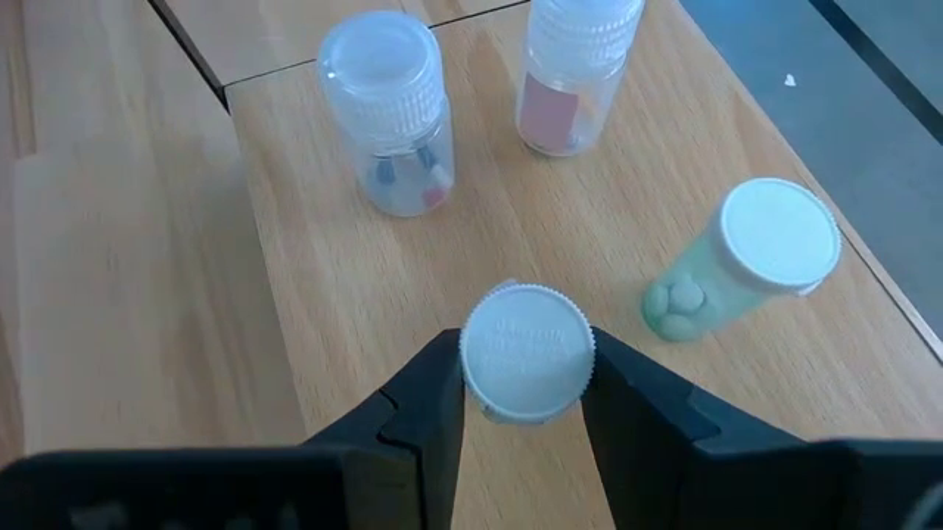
Determine whether the white cap @ (525, 343) or the white-capped bottle @ (581, 30) is closer to the camera.
[a] the white-capped bottle
[b] the white cap
b
Not the length, the width: how wide is the white cap @ (525, 343) in inches? No need to be exact.
1 inch
